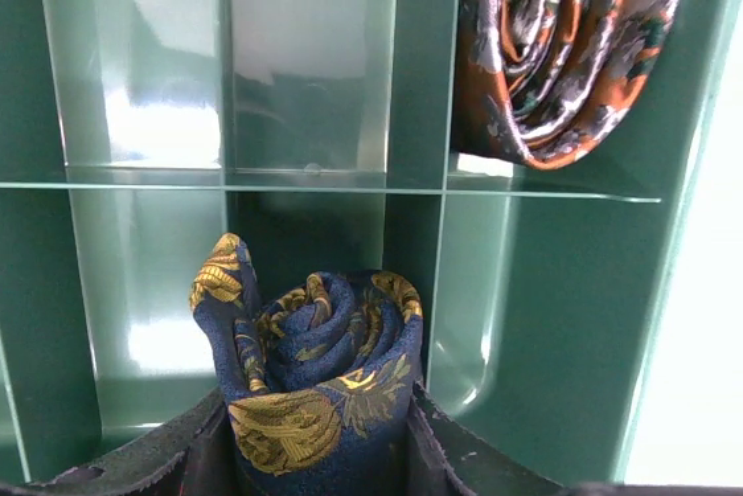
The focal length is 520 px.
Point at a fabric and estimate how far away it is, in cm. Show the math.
Pixel: (550, 72)
Endpoints: (455, 84), (644, 84)
Apparent span = 644 − 455 = 189 px
True span ≈ 5.1 cm
Distance from the camera = focal length × true span ÷ apparent span = 520 × 5.1 ÷ 189 = 14.0 cm
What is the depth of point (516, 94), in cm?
16.3
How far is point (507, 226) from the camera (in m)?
0.218
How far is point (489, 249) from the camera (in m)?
0.222
